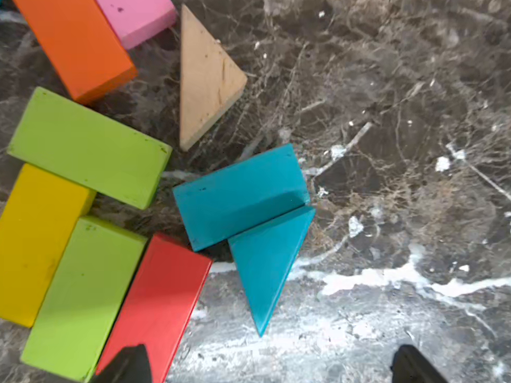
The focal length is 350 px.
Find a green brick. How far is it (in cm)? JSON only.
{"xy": [67, 139], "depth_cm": 15.1}
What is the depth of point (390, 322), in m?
0.192
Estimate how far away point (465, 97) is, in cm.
20.5
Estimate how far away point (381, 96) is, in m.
0.195
